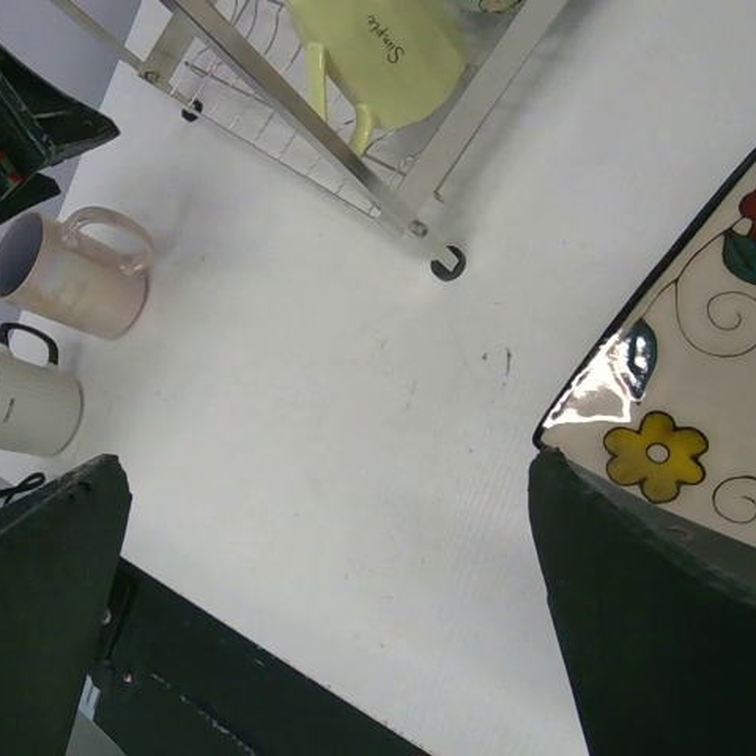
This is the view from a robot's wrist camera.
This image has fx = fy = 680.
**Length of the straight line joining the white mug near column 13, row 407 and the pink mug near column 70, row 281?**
0.125m

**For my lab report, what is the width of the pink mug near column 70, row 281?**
0.133m

